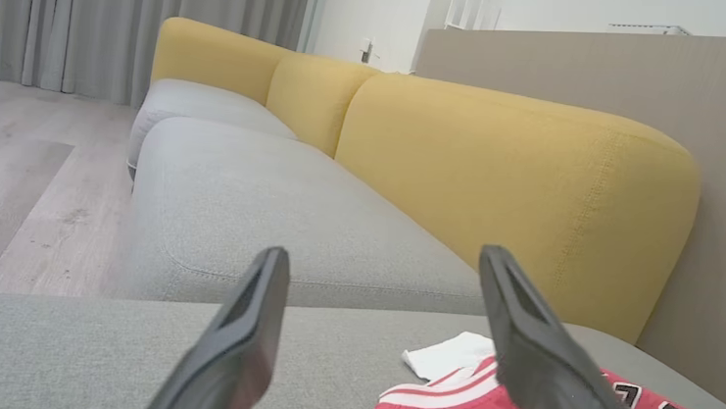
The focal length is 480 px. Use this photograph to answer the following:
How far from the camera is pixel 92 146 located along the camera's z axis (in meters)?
2.150

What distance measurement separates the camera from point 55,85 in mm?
3119

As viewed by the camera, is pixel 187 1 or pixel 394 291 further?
pixel 187 1

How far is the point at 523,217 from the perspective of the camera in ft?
2.804

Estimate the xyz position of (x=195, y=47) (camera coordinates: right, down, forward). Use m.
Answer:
(-0.891, -0.835, 2.614)

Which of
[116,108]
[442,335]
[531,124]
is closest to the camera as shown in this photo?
[442,335]

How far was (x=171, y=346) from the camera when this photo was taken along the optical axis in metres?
0.350

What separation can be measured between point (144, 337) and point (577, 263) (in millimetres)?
676

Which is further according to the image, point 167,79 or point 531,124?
point 167,79

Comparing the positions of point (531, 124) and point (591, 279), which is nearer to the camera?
point (591, 279)

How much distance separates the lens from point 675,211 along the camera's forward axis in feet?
2.688

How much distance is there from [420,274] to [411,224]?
0.283 meters

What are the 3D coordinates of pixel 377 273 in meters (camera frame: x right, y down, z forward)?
(0.022, 0.103, 0.710)

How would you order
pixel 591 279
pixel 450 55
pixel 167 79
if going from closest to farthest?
1. pixel 591 279
2. pixel 450 55
3. pixel 167 79

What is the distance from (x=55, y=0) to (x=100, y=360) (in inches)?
136.91

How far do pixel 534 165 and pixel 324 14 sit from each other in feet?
8.567

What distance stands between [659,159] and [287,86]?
1.896 meters

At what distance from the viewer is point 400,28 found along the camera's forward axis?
213.8 centimetres

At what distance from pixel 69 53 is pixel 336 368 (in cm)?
347.6

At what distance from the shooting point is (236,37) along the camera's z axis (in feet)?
8.921

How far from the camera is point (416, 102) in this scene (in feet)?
4.312

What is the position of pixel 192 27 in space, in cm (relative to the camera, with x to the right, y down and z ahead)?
(-91.2, -94.6, 263.1)

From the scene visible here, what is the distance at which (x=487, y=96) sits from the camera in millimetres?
1108
